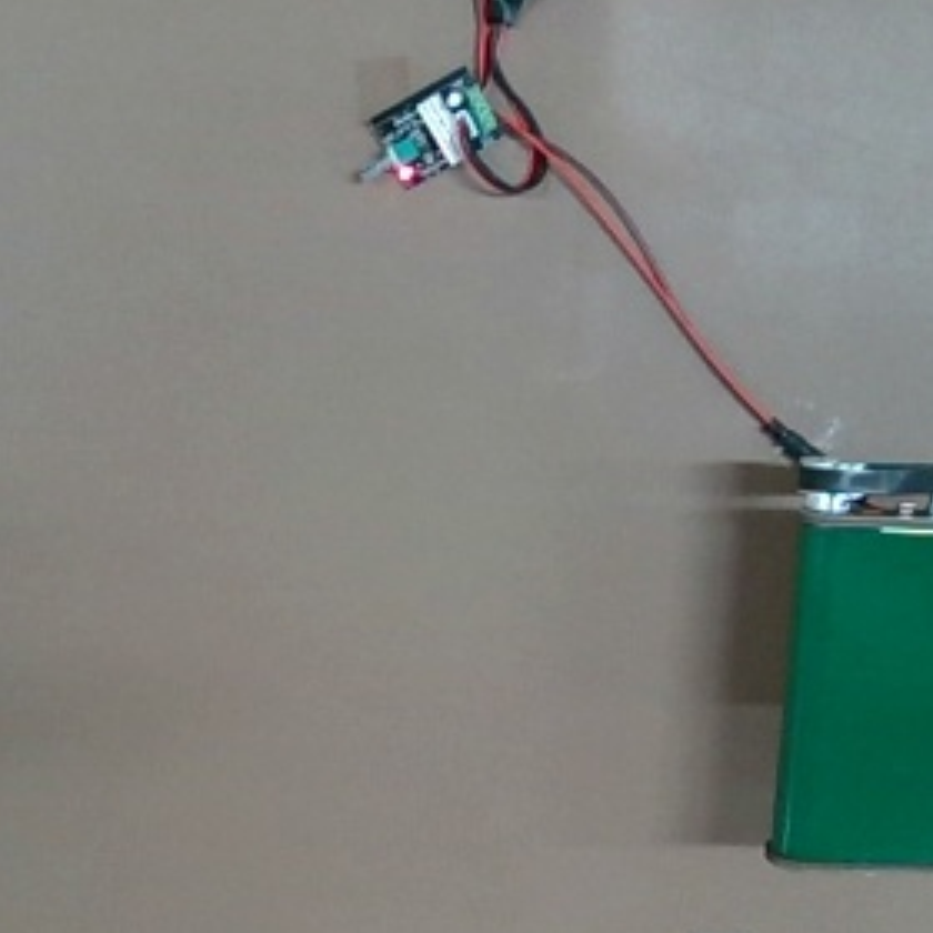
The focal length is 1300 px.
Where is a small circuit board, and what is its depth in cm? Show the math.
Pixel: (428, 134)
Endpoints: (364, 168), (487, 101)
Size in pixels = sqrt((487 - 364)^2 + (168 - 101)^2) = 140 px
True size: about 6.2 cm
Distance from the camera = focal length * true size / size in pixels = 1300 * 6.2 / 140 = 57.6 cm
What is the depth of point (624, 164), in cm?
58.5
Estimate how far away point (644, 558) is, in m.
0.613
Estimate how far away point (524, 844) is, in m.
0.631
